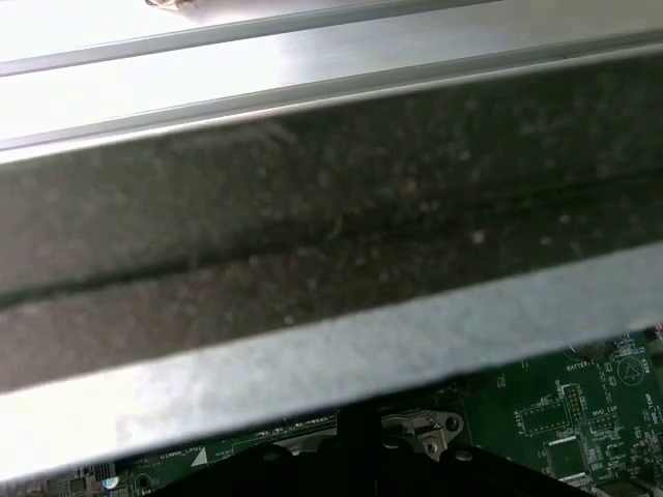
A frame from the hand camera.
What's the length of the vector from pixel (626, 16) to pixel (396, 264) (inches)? Approx. 11.2 in.
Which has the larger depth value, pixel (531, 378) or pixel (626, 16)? Pixel (626, 16).
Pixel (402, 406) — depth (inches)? Approx. 6.7 in.
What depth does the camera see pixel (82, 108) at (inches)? Approx. 7.9 in.
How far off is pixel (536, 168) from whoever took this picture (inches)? Approx. 1.1 in.
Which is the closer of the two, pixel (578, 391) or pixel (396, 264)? Pixel (396, 264).
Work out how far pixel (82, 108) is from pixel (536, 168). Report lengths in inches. Approx. 9.1 in.
